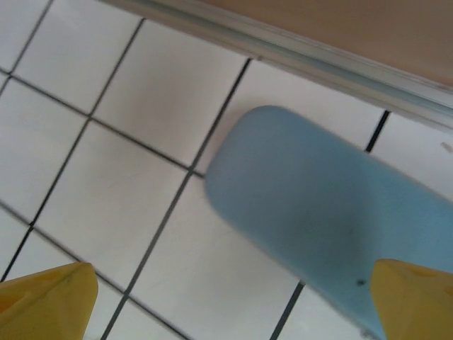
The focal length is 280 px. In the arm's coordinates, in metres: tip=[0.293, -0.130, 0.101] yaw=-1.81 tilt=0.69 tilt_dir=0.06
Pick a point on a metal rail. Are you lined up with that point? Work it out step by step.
Metal rail: at (296, 57)
Spot straight below the gripper: (265, 252)
Error right in the image ~ 0.028 m
Error up in the image ~ 0.131 m
Image right, in the arm's axes = (cos(yaw), sin(yaw)) = (cos(-1.81), sin(-1.81)) = (-0.237, -0.972)
Image up, in the arm's axes = (-sin(yaw), cos(yaw)) = (0.972, -0.237)
Move = error right * image right + error up * image up = 0.028 * (-0.237, -0.972) + 0.131 * (0.972, -0.237) = (0.121, -0.058) m
Target = tip + move = (0.293, -0.130) + (0.121, -0.058) = (0.414, -0.188) m
Distance to move = sqrt(0.121**2 + (-0.058)**2) = 0.134 m
Lined up (within 0.02 m)? 0.134 >= 0.02, so no
